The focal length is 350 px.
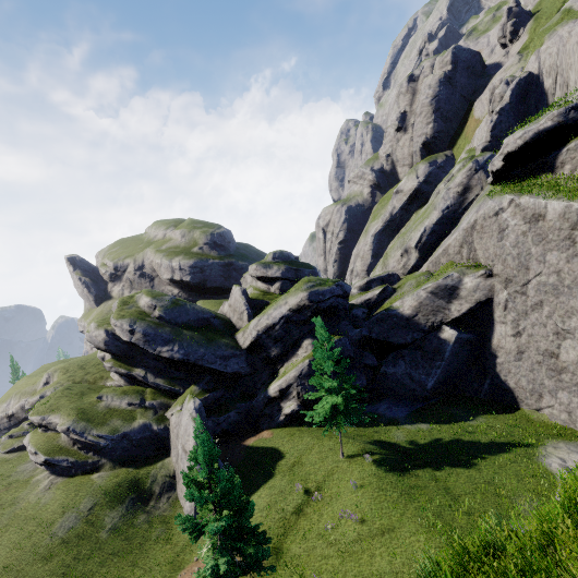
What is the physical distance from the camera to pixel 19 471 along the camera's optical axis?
31.9m

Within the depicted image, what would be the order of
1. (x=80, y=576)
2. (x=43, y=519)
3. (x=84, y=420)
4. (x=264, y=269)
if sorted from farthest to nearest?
(x=264, y=269) → (x=84, y=420) → (x=43, y=519) → (x=80, y=576)

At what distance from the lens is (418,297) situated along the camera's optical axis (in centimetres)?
3321

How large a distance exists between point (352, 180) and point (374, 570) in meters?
72.0

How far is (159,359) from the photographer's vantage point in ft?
116

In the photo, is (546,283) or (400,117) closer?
(546,283)

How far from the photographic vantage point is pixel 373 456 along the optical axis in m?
24.8

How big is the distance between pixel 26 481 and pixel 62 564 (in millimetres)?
11398

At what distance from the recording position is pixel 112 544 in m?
23.8

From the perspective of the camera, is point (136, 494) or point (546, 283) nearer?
point (546, 283)

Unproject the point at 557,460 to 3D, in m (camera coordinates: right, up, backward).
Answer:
(17.19, -11.07, -22.34)

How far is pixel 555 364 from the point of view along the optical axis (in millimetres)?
26568

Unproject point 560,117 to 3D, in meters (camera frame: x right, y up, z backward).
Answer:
(20.48, 12.91, -27.97)

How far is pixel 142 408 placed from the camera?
3364cm

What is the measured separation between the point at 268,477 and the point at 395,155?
214ft

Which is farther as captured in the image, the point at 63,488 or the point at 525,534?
the point at 63,488

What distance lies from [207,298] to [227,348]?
28.5 metres

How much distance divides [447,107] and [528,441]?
62221 mm

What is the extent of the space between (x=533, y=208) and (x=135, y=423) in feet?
124

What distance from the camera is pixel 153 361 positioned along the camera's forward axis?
118 feet

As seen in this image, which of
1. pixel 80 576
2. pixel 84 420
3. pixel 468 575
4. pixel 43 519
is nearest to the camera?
pixel 468 575

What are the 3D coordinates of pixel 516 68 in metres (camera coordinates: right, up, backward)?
(37.34, 36.16, -61.07)

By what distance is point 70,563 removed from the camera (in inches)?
879
